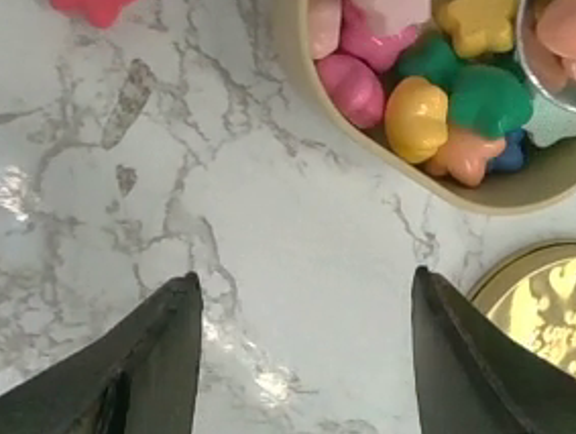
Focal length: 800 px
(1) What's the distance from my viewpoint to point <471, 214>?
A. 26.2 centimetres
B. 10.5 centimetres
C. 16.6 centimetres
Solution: A.
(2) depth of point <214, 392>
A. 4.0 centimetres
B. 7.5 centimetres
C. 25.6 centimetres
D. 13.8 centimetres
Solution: C.
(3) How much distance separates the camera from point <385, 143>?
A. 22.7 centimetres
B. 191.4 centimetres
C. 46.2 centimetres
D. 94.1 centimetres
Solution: A.
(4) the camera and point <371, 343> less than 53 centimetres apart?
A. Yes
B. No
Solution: A.
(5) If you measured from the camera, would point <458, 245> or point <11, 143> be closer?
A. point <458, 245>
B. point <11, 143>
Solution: B.
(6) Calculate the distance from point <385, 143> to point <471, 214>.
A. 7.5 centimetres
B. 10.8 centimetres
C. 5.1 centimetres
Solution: C.
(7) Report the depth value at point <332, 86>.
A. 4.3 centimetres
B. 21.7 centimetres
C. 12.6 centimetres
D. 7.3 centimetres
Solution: B.
